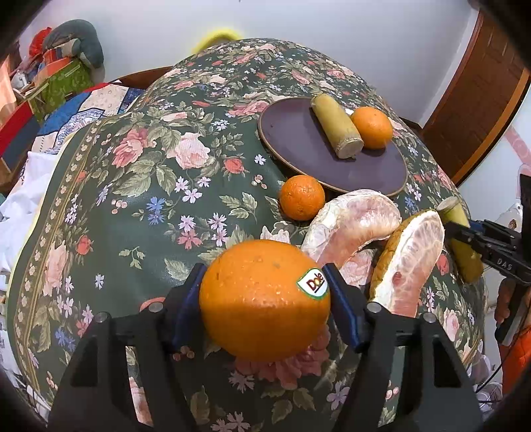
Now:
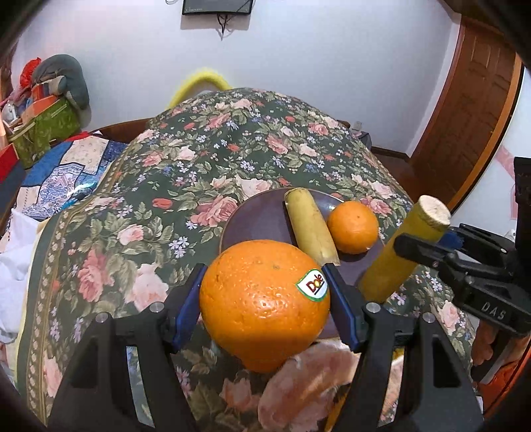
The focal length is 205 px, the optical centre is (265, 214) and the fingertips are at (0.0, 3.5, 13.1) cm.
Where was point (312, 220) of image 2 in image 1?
[337, 112]
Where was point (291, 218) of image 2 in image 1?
[319, 113]
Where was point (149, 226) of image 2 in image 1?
[191, 112]
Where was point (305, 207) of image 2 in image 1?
[331, 105]
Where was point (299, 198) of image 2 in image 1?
[325, 99]
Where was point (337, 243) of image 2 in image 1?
[361, 131]
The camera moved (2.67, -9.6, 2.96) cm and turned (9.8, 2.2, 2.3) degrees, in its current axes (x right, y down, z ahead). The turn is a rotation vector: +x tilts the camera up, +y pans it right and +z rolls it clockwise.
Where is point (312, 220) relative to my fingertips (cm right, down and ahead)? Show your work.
In image 1: (337, 112)
Lens distortion: too large to triangulate
Depth ≈ 21.0 cm
Right of the camera = (x − centre x) × depth ÷ focal length = (312 − 265) × 21.0 ÷ 205 = 4.8 cm
Down from the camera = (y − centre y) × depth ÷ focal length = (220 − 214) × 21.0 ÷ 205 = 0.6 cm
From the fingertips = (right, down, depth) − fingertips = (4.8, 0.6, 21.0) − (0.0, 3.5, 13.1) = (4.8, -2.9, 7.9) cm
Between the fingers? no
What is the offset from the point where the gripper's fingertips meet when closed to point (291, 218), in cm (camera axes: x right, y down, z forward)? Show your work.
In image 1: (319, 113)
Lens distortion: too large to triangulate
Depth ≈ 22.8 cm
Right of the camera = (x − centre x) × depth ÷ focal length = (291 − 265) × 22.8 ÷ 205 = 2.9 cm
Down from the camera = (y − centre y) × depth ÷ focal length = (218 − 214) × 22.8 ÷ 205 = 0.4 cm
From the fingertips = (right, down, depth) − fingertips = (2.9, 0.4, 22.8) − (0.0, 3.5, 13.1) = (2.9, -3.1, 9.7) cm
Between the fingers? no
